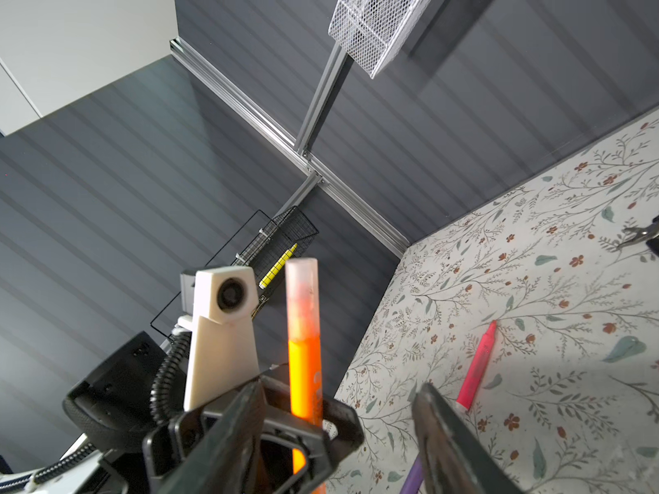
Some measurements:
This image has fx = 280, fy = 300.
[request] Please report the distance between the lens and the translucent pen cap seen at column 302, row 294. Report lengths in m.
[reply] 0.128
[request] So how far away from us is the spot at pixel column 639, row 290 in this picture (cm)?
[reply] 25.6
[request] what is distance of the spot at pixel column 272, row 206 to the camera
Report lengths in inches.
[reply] 32.5
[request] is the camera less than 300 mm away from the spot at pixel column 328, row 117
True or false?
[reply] False.
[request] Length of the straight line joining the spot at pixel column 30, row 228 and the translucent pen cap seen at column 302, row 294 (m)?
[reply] 0.784
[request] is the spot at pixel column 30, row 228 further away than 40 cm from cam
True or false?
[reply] True.
